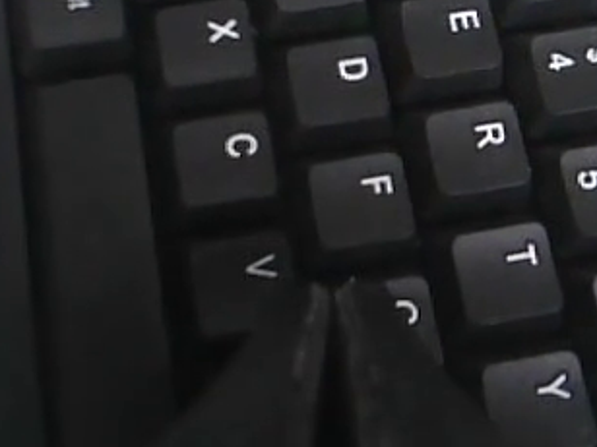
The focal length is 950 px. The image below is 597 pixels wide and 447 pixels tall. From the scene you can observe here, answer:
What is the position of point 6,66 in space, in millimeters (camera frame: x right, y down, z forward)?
(-46, -25, 150)

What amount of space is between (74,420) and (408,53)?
0.073 meters

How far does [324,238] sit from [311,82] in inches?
0.97

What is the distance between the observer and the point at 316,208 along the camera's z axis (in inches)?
5.58

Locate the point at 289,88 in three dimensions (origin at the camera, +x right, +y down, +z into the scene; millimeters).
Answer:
(-1, -21, 146)

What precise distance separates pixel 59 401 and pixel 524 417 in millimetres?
65

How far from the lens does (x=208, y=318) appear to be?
0.455 feet

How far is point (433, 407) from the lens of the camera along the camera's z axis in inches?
3.39

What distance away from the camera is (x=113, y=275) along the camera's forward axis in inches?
5.53

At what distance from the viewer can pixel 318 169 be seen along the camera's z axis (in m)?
0.143

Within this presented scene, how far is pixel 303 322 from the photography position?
0.103 meters

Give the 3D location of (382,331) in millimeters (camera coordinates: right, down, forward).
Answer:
(9, 11, 101)

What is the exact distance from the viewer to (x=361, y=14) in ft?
0.491

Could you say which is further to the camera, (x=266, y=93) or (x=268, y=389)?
(x=266, y=93)

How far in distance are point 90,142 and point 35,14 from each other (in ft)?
0.075

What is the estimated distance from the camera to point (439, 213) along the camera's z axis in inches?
5.68

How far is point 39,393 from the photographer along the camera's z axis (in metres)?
0.139

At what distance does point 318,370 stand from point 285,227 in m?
0.050

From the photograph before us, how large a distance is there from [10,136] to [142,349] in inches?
1.54

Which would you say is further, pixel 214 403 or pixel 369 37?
pixel 369 37

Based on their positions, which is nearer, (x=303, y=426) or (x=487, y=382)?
(x=303, y=426)
